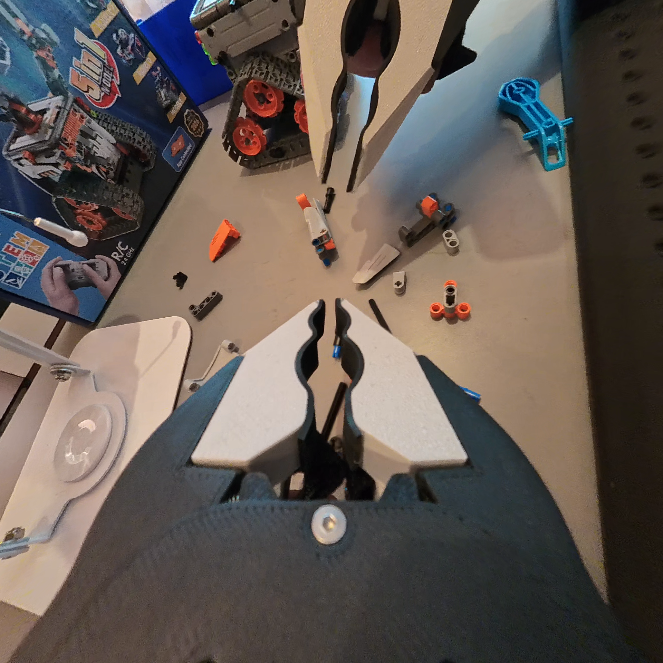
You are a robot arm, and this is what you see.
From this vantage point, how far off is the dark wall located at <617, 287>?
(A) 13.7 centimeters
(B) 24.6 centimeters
(A)
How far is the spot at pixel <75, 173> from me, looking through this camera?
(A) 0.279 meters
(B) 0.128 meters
(A)
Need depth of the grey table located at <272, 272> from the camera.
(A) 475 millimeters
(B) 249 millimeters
(B)
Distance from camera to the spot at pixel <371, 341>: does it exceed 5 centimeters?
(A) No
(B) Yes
(B)
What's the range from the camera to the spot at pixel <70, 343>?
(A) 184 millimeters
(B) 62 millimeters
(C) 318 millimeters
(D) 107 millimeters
(C)
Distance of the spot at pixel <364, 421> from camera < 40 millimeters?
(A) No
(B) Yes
(A)
